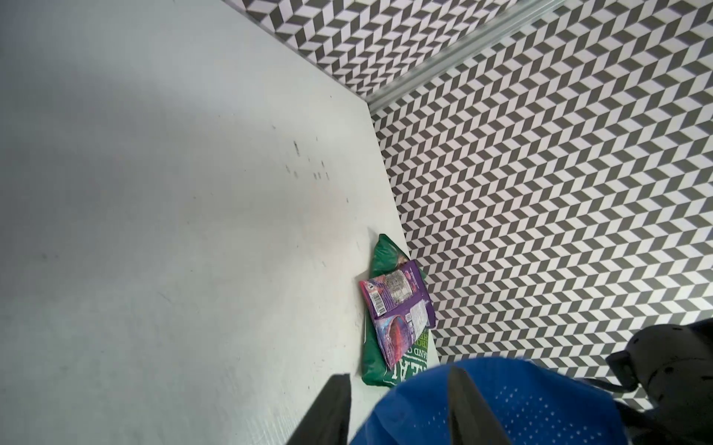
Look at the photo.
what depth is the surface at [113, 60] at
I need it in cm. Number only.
20.6

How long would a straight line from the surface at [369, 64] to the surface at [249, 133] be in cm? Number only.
36.5

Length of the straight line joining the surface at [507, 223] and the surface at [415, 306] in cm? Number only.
33.0

